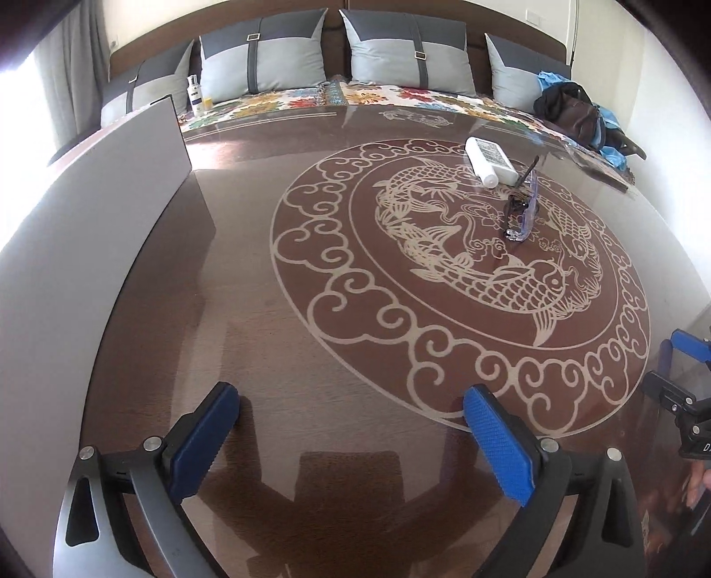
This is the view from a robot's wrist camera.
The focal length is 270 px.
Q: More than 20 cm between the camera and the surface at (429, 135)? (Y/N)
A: Y.
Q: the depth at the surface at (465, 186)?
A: 21.9 cm.
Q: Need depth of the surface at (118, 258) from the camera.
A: 14.9 cm.
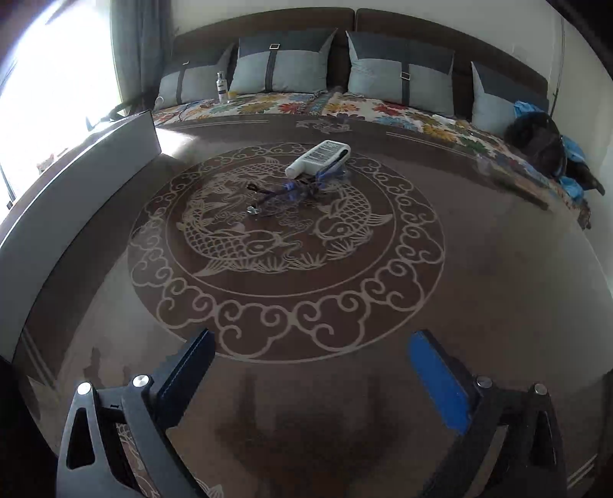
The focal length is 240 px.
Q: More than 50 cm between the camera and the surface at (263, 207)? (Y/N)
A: N.
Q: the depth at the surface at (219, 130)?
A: 42.8 cm.
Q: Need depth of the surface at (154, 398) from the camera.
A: 5.6 cm.
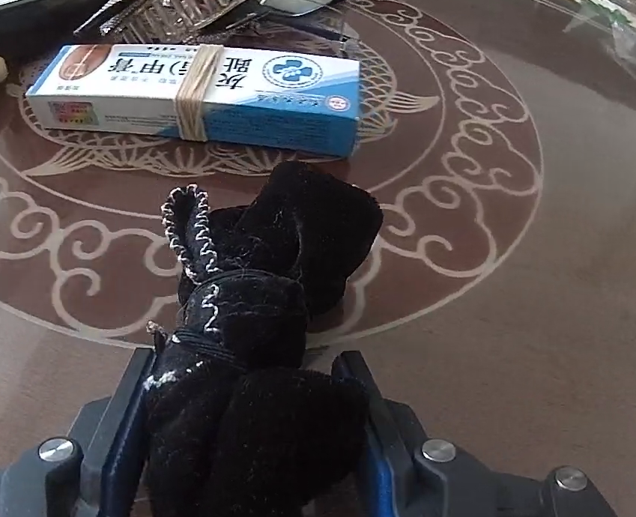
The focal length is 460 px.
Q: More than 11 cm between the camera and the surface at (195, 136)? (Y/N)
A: Y.
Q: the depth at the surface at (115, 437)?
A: 7.8 cm.
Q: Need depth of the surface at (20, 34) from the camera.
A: 19.2 cm.
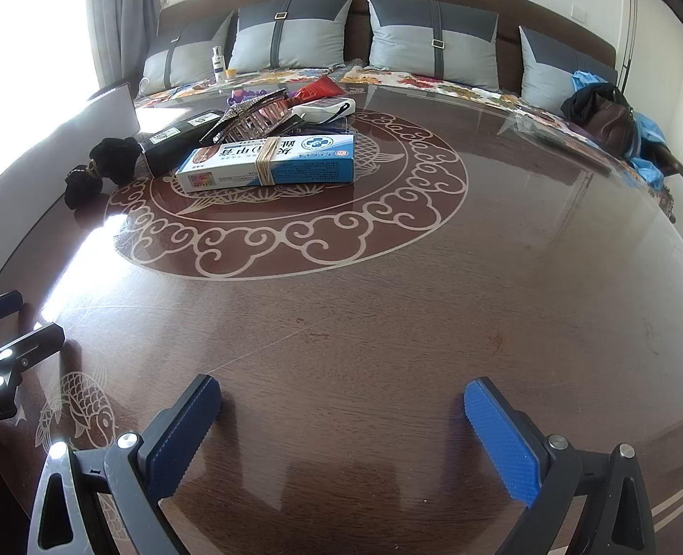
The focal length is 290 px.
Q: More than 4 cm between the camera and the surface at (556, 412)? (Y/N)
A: Y.
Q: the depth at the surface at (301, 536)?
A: 7.3 cm.
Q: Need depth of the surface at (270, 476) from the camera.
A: 8.9 cm.
